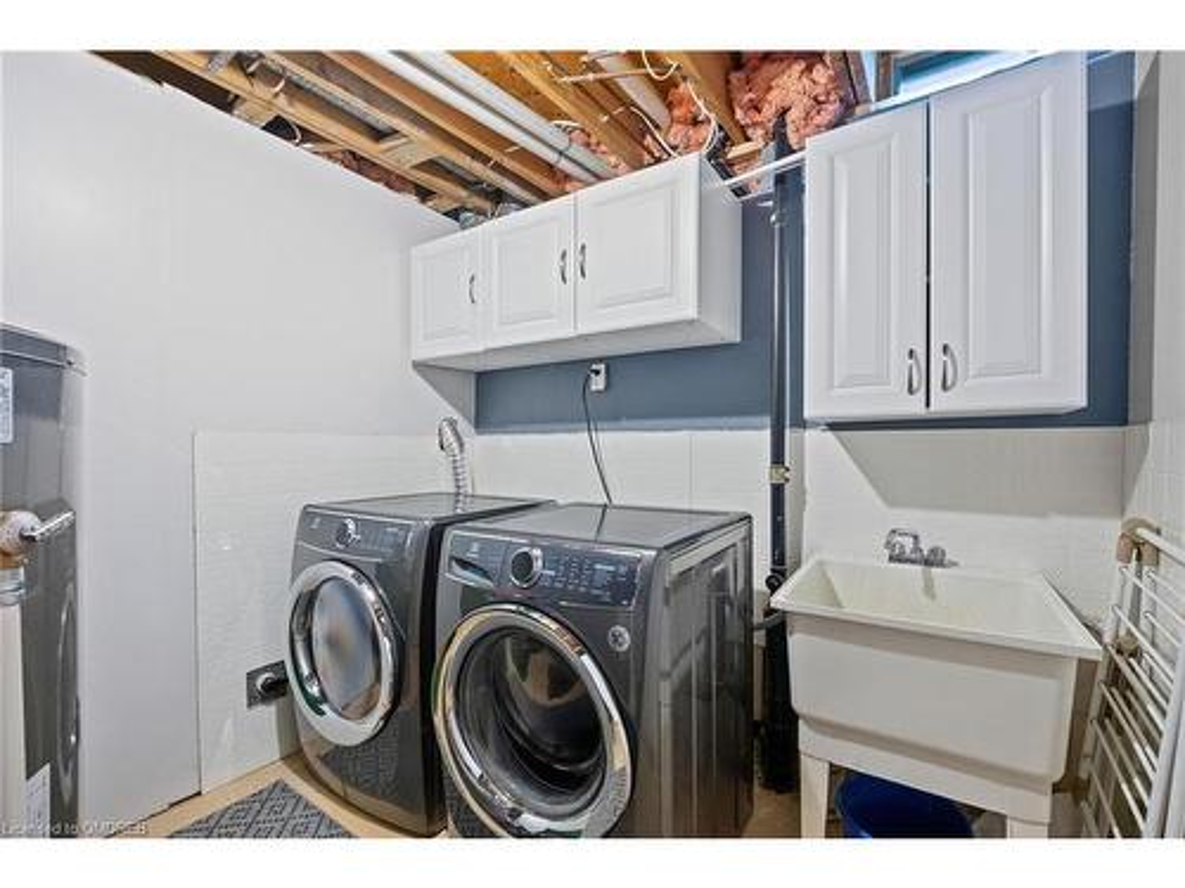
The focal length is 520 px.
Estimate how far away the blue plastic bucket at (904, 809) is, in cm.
135.1
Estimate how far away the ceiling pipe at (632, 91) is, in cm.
165.3
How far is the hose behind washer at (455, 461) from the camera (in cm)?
233.0
